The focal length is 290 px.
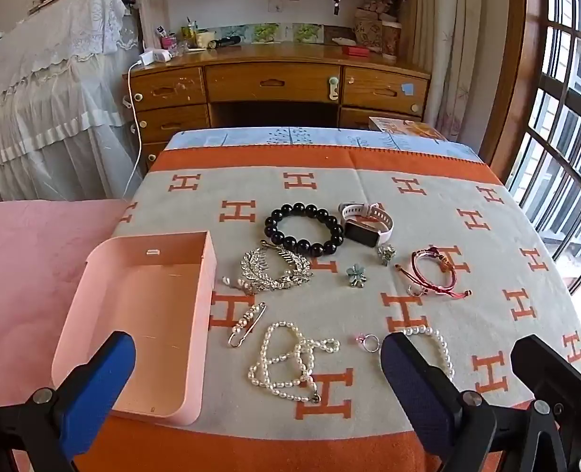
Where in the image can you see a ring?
(370, 342)

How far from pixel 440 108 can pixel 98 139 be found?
137.7cm

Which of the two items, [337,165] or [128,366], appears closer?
[128,366]

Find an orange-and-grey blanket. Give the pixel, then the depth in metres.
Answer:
(351, 452), 0.177 metres

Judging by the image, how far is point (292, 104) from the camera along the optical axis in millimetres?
1042

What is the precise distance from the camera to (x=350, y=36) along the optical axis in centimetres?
121.1

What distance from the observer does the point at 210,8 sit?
1.109 m

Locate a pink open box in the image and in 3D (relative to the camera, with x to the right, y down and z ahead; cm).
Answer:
(147, 310), at (-14.2, 7.4, 26.0)

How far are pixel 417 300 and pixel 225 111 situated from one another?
1040 mm

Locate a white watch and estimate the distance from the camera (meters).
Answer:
[365,225], 0.327 meters

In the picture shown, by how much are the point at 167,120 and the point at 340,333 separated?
110.1 centimetres

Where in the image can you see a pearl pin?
[247,324]

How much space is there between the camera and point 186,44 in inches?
44.02

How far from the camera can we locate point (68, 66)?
2.612 ft

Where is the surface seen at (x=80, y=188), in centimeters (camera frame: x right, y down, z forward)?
(-101.1, -25.1, 114.1)

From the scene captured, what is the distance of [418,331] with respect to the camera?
0.253 meters

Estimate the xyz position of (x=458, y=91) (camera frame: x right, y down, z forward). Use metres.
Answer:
(0.639, -0.539, 0.859)

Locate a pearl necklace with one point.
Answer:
(289, 365)

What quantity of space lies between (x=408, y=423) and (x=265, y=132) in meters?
0.526

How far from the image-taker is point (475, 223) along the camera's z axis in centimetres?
37.3

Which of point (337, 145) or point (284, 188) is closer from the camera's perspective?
point (284, 188)

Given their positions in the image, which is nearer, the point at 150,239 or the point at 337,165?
the point at 150,239

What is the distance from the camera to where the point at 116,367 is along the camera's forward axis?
0.082m
